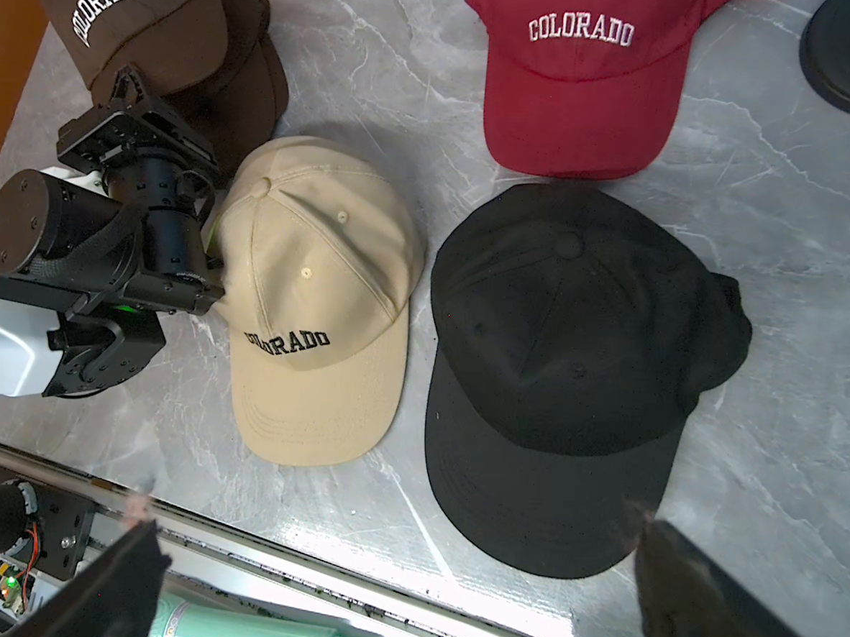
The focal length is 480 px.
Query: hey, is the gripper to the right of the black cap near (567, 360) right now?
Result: No
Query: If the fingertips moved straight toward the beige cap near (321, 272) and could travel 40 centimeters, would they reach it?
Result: Yes
